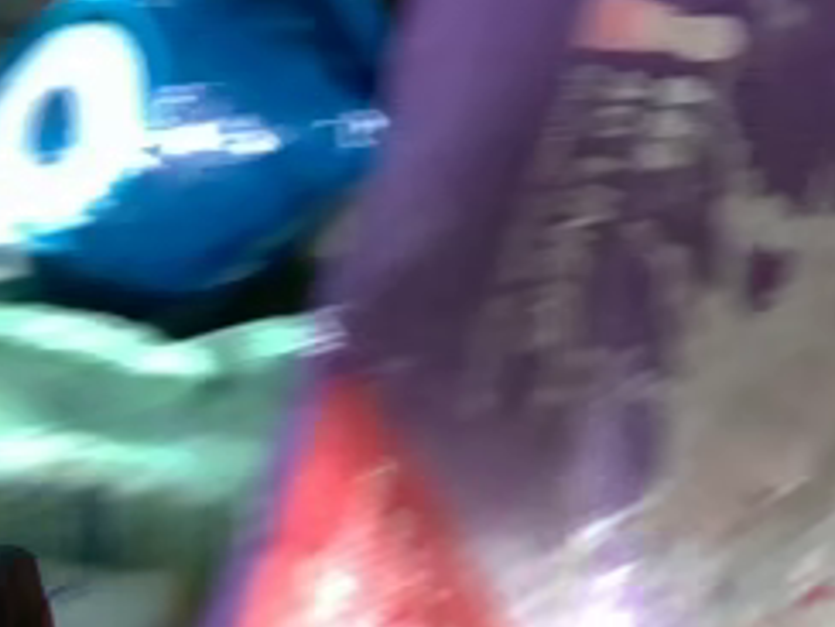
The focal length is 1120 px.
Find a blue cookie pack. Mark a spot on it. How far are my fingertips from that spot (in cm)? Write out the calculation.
Where the fingertips would meet: pixel (532, 609), depth ≈ 9.5 cm
Blue cookie pack: pixel (165, 135), depth ≈ 14.8 cm
Forward = object depth - fingertip depth = 14.8 - 9.5 = 5.3 cm
Right of the fingertips ≈ -4.9 cm
Down from the fingertips ≈ -4.4 cm
Total distance = √(forward² + right² + down²) = √(5.3² + (-4.9)² + (-4.4)²) = 8.5 cm
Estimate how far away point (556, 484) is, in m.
0.12
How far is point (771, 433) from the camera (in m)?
0.11
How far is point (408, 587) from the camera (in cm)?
12.2
